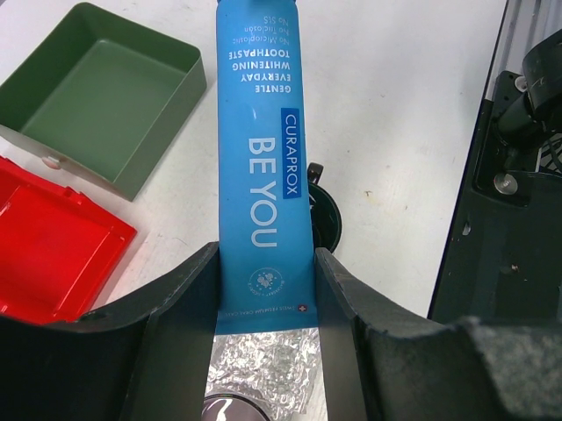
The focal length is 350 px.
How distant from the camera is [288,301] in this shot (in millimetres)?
132

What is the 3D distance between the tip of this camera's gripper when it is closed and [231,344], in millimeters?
248

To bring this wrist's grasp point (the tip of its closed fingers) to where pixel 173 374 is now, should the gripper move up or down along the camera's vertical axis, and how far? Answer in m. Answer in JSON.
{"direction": "down", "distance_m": 0.022}

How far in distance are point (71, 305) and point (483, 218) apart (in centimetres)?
46.9

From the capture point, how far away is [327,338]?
10.3 centimetres

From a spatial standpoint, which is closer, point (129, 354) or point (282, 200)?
point (129, 354)

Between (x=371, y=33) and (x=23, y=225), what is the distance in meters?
0.53

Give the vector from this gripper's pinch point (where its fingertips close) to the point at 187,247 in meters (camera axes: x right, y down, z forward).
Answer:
(-0.100, 0.021, 0.246)

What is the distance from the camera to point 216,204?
0.41 meters

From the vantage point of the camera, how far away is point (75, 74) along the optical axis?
0.46 meters

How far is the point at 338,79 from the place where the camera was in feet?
1.57

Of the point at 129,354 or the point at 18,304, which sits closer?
the point at 129,354

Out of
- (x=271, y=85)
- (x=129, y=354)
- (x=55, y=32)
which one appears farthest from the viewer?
(x=55, y=32)

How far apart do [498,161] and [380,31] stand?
25.4cm

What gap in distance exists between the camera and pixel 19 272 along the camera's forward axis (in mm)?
374

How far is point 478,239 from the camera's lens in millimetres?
411

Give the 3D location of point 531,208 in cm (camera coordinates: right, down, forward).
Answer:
(31.5, -0.8, 42.6)

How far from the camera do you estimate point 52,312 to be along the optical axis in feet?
1.07

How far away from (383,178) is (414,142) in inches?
2.77

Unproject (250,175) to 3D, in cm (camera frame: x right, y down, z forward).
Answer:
(-1.0, -1.4, 12.4)

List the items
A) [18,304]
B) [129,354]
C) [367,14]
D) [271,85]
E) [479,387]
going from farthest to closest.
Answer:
1. [367,14]
2. [18,304]
3. [271,85]
4. [129,354]
5. [479,387]

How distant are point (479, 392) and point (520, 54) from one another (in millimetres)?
633

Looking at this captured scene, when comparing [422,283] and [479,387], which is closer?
[479,387]

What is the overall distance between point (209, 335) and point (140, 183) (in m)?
0.33

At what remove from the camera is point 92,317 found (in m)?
0.07

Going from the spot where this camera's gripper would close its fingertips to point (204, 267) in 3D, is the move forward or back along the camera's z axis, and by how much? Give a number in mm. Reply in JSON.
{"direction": "back", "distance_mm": 35}

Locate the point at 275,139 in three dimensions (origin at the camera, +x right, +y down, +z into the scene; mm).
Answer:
(-1, -27, 122)
